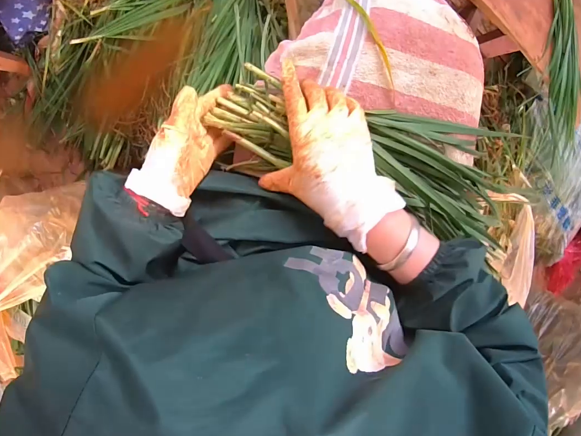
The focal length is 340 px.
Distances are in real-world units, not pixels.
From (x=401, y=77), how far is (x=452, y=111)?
7.7cm

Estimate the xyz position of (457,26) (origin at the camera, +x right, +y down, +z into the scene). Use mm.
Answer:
(226, -228, 345)

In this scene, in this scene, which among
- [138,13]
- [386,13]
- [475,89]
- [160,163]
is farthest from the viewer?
[138,13]

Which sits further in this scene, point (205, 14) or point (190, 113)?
point (205, 14)

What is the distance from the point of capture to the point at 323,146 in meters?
0.302

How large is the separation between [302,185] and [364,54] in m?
0.165

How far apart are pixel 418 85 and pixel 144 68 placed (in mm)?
554

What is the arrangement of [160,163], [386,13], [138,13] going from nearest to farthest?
[160,163], [386,13], [138,13]

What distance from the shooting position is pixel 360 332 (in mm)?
233

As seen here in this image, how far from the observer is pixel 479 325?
0.275 m

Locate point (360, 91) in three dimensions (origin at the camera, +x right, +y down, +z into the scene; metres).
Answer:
(0.082, -0.137, 0.355)

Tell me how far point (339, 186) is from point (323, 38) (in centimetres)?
17.6

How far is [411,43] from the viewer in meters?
0.337

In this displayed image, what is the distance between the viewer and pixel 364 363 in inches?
8.91

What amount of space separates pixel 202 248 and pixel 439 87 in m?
0.327

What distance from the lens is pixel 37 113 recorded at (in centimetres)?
66.4

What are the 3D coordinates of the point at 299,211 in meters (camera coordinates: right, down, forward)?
(0.009, -0.007, 0.359)

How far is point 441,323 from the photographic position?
0.935 feet

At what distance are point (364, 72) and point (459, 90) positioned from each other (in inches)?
4.91

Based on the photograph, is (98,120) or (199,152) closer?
(199,152)

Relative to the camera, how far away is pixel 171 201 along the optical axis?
304 mm

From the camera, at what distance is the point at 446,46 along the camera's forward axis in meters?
0.340

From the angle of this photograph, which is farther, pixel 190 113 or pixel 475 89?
pixel 475 89
